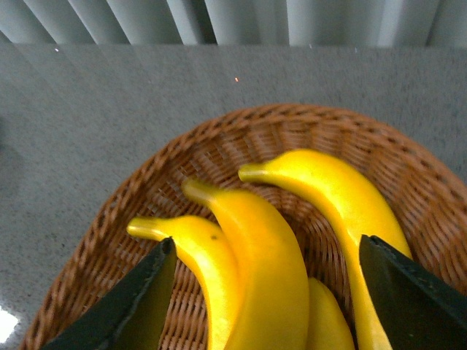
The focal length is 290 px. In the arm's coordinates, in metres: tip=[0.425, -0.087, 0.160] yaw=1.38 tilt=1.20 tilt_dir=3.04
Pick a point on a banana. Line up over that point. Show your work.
Banana: at (355, 209)
Going straight down, the gripper lands at: (276, 296)
Offset right in the image ≈ 0.055 m
Offset up in the image ≈ 0.058 m
Image right, in the arm's axes = (cos(yaw), sin(yaw)) = (cos(1.38), sin(1.38)) = (0.190, 0.982)
Image up, in the arm's axes = (-sin(yaw), cos(yaw)) = (-0.982, 0.190)
Move = offset right × image right + offset up × image up = 0.055 × (0.190, 0.982) + 0.058 × (-0.982, 0.190) = (-0.047, 0.065) m
Target = tip + move = (0.425, -0.087) + (-0.047, 0.065) = (0.378, -0.022) m
Distance to move = √((-0.047)² + 0.065²) = 0.080 m
Lined up to begin with (within 0.02 m)? 0.080 ≥ 0.02, so no
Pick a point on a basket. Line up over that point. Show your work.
Basket: at (425, 196)
Going straight down, the gripper lands at: (276, 296)
Offset right in the image ≈ 0.097 m
Offset up in the image ≈ 0.061 m
Image right, in the arm's axes = (cos(yaw), sin(yaw)) = (cos(1.38), sin(1.38)) = (0.190, 0.982)
Image up, in the arm's axes = (-sin(yaw), cos(yaw)) = (-0.982, 0.190)
Move = offset right × image right + offset up × image up = 0.097 × (0.190, 0.982) + 0.061 × (-0.982, 0.190) = (-0.041, 0.107) m
Target = tip + move = (0.425, -0.087) + (-0.041, 0.107) = (0.384, 0.020) m
Distance to move = √((-0.041)² + 0.107²) = 0.115 m
Lined up to begin with (within 0.02 m)? 0.115 ≥ 0.02, so no
